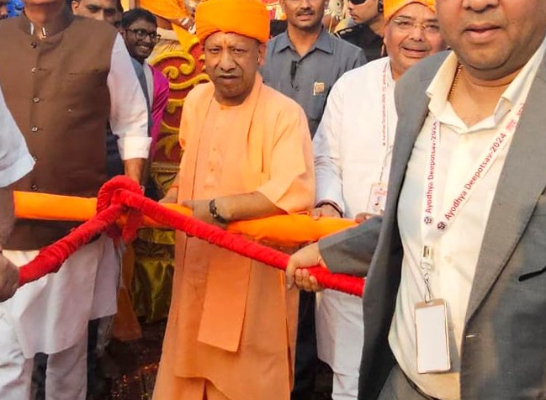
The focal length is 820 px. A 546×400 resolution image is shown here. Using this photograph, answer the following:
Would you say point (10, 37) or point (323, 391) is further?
point (323, 391)

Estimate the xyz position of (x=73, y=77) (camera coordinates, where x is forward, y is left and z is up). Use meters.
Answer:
(3.53, 0.87, 0.54)

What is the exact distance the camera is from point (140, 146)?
151 inches

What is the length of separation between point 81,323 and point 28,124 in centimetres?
90

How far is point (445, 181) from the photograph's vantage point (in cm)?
172

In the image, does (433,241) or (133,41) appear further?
(133,41)

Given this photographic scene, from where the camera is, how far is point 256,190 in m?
3.03

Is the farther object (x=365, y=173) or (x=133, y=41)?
(x=133, y=41)

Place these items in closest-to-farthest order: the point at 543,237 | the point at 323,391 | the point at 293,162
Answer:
1. the point at 543,237
2. the point at 293,162
3. the point at 323,391

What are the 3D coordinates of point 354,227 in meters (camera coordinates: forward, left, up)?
(2.14, -0.21, -0.07)

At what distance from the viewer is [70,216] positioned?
331 centimetres

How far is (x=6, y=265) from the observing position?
198 centimetres

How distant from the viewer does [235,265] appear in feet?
10.1

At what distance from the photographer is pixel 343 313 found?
3166 millimetres

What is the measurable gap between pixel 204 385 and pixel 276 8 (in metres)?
10.2

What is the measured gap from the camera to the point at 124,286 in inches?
206

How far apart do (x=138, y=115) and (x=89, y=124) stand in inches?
11.2

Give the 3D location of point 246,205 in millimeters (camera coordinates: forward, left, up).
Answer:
(2934, 94, -17)

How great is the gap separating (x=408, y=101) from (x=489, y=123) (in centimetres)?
29

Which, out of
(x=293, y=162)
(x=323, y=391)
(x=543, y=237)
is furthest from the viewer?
(x=323, y=391)

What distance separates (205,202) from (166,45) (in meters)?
2.92

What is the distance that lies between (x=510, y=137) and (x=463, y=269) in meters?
0.28

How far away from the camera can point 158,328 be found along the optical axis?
5.51 metres
